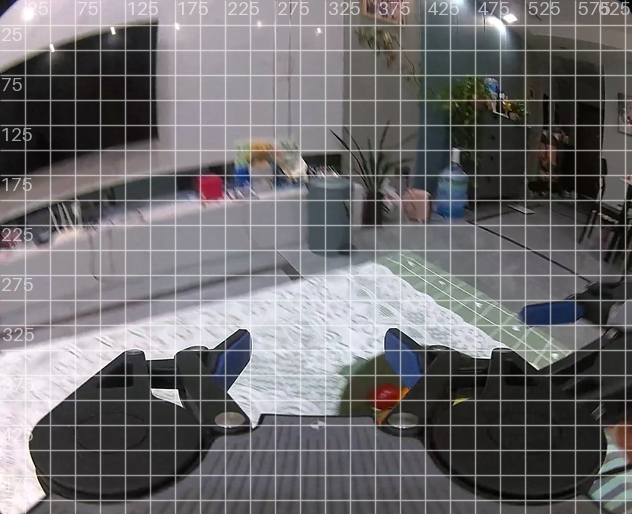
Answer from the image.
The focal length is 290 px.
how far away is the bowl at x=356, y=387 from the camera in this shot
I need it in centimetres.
28.7 centimetres
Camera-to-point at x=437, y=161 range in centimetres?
236.6 centimetres
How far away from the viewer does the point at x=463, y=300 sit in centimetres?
53.9 centimetres
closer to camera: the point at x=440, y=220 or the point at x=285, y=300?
the point at x=285, y=300
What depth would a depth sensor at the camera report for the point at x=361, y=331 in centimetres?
46.9 centimetres
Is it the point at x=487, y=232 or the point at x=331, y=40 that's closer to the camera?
the point at x=331, y=40
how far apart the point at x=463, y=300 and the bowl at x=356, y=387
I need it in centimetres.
36.1 centimetres
